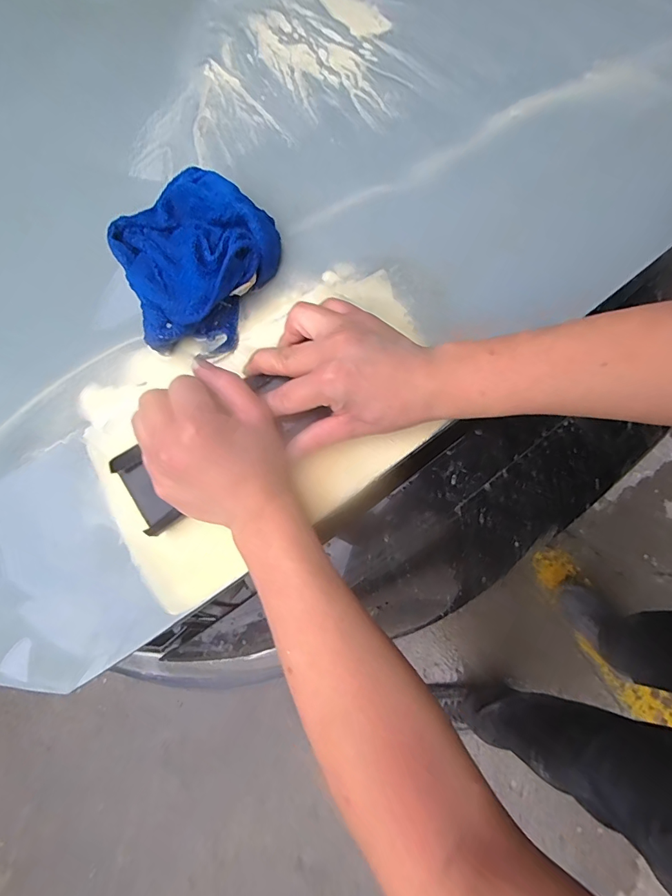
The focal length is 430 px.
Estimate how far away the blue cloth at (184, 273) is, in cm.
36.2
